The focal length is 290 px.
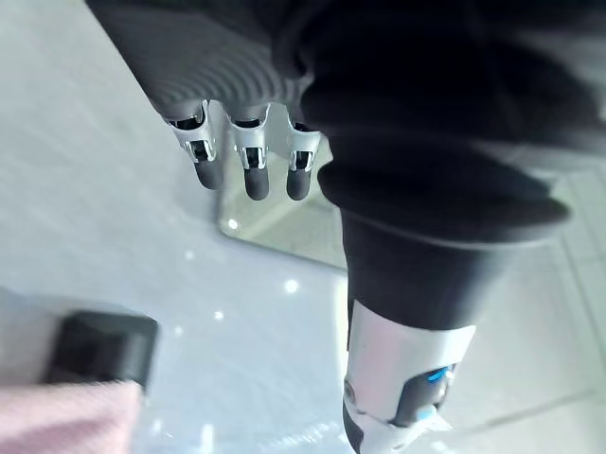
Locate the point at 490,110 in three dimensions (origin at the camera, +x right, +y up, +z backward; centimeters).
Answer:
(2.7, 1.9, -4.3)

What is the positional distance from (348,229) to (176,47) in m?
0.06

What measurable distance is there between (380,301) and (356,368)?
0.03m

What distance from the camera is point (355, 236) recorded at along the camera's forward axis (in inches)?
2.75

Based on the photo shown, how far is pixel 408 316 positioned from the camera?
66mm

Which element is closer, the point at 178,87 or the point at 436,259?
the point at 436,259

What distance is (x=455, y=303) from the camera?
6.0 cm

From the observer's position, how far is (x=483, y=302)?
0.07 metres

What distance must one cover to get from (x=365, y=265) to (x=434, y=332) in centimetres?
2.2

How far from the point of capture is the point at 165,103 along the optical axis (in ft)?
0.34

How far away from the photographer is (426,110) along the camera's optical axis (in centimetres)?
4.4

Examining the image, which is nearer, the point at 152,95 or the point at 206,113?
the point at 152,95

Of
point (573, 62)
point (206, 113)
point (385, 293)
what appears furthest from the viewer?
point (206, 113)

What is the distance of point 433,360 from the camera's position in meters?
0.07

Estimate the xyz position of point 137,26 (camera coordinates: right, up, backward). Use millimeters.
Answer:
(-41, 49, -67)

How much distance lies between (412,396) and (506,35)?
85mm

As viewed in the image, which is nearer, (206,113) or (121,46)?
(121,46)

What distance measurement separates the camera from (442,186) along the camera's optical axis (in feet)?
0.17

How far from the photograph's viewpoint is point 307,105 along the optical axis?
0.06m

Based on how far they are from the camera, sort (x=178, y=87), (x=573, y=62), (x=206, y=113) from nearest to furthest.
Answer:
(x=573, y=62) < (x=178, y=87) < (x=206, y=113)

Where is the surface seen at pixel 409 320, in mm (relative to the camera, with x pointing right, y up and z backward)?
(23, -20, -66)

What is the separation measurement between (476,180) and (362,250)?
2.8 centimetres
